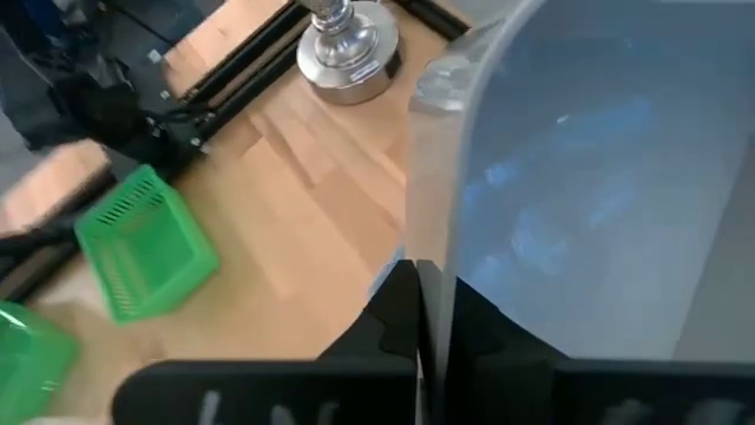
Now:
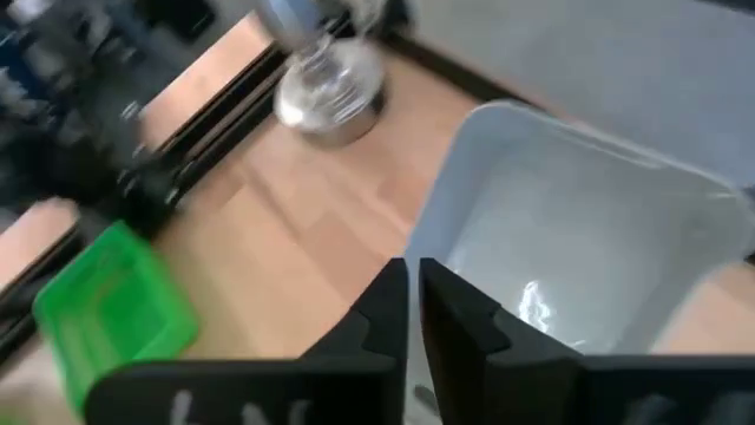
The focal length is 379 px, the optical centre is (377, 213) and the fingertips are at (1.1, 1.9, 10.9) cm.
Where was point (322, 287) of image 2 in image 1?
[333, 235]
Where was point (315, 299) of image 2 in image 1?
[326, 245]
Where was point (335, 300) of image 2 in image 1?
[345, 247]
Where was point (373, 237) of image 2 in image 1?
[379, 193]
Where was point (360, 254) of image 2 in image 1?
[367, 208]
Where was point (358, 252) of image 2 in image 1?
[365, 205]
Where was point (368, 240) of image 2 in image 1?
[375, 195]
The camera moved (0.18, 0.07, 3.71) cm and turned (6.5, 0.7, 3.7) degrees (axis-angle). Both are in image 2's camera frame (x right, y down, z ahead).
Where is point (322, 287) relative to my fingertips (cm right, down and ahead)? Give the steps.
Same point in image 1: (333, 235)
Lens distortion: small
Without the rotation = (333, 235) rotated by (-6.5, -0.7, -3.7) degrees = (331, 282)
Shift in x = 331 − 322 = 9 px, too small to triangulate
Depth ≈ 36.4 cm
Right of the camera = (x − centre x) × depth / focal length = (322 − 377) × 36.4 / 379 = -5.3 cm
Down from the camera = (y − centre y) × depth / focal length = (287 − 213) × 36.4 / 379 = 7.1 cm
From the fingertips = (right, down, depth) − fingertips = (-5.3, 7.1, 36.4) − (1.1, 1.9, 10.9) = (-6.4, 5.2, 25.5) cm
Between the fingers? no
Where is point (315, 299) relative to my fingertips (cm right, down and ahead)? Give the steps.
Same point in image 1: (326, 245)
Lens distortion: small
Without the rotation = (326, 245) rotated by (-6.5, -0.7, -3.7) degrees = (324, 292)
Shift in x = 324 − 315 = 9 px, too small to triangulate
Depth ≈ 36.1 cm
Right of the camera = (x − centre x) × depth / focal length = (315 − 377) × 36.1 / 379 = -5.9 cm
Down from the camera = (y − centre y) × depth / focal length = (299 − 213) × 36.1 / 379 = 8.2 cm
From the fingertips = (right, down, depth) − fingertips = (-5.9, 8.2, 36.1) − (1.1, 1.9, 10.9) = (-7.0, 6.3, 25.2) cm
Between the fingers? no
